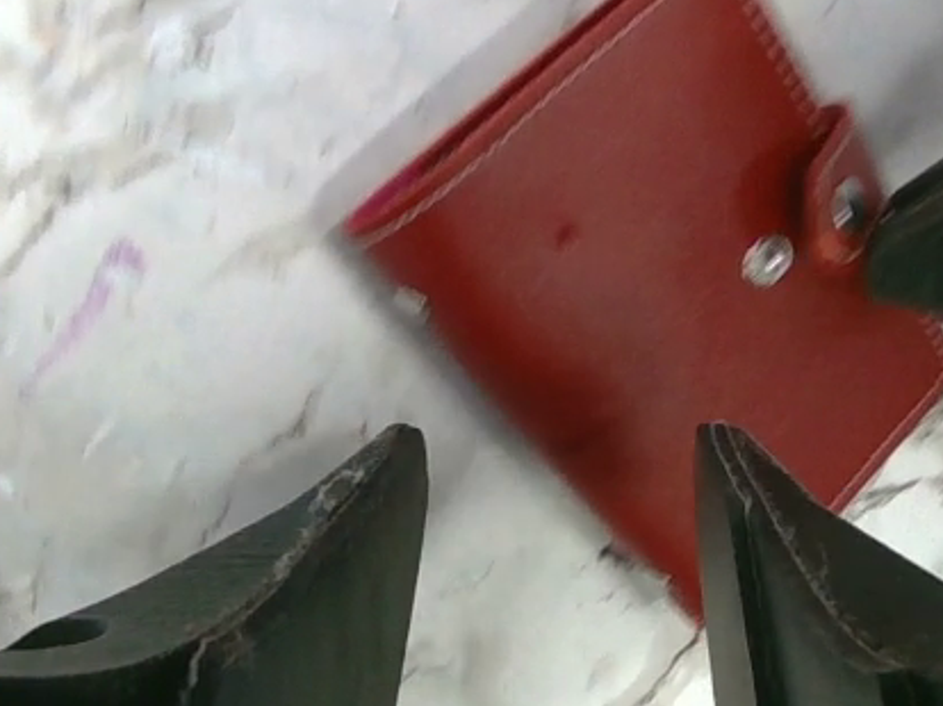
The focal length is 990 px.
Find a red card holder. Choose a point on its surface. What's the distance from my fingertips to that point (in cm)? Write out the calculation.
Where the fingertips would meet: at (565, 447), depth: about 14.9 cm
Red card holder: at (620, 231), depth: about 16.5 cm
Ahead = object depth - fingertip depth = 16.5 - 14.9 = 1.6 cm
Right of the fingertips: about 0.8 cm
Down from the fingertips: about -3.4 cm
Total distance = sqrt(ahead^2 + right^2 + down^2) = sqrt(1.6^2 + 0.8^2 + (-3.4)^2) = 3.8 cm
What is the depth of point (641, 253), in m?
0.168
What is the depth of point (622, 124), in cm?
16.1
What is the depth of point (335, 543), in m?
0.097
